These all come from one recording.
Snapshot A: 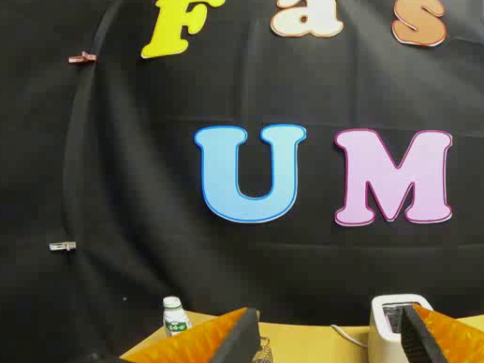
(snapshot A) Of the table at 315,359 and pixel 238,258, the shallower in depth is the table at 315,359.
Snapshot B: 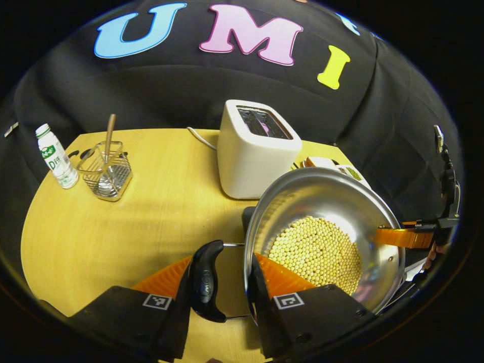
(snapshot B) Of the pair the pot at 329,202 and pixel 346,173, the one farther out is pixel 346,173.
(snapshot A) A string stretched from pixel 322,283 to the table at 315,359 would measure 0.313 metres.
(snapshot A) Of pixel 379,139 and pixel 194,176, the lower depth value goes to pixel 379,139.
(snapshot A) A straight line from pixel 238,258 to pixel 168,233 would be 0.239 metres long.
